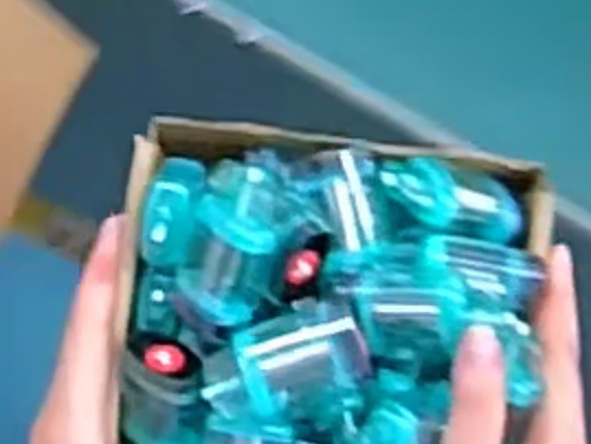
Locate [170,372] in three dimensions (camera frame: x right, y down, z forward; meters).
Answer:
(-0.045, 0.055, 0.461)

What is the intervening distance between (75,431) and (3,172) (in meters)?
0.27

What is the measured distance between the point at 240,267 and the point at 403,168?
3.01 inches

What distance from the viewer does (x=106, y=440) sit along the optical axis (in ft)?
1.53

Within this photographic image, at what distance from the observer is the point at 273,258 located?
460mm

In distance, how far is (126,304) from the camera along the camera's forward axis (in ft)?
1.58

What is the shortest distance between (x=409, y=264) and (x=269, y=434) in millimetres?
82

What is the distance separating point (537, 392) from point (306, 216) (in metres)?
0.10

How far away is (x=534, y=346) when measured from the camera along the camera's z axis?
0.46 m

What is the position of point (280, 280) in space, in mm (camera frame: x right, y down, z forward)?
(-6, 21, 463)

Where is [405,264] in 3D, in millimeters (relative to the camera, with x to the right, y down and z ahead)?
(41, 16, 482)

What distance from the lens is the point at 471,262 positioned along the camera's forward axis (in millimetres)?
481

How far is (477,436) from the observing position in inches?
17.60

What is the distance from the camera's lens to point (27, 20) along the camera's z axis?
2.243 ft

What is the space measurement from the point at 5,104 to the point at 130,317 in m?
0.24

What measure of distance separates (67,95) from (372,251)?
298 millimetres

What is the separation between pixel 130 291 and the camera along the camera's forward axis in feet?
1.59

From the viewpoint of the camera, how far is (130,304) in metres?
0.48
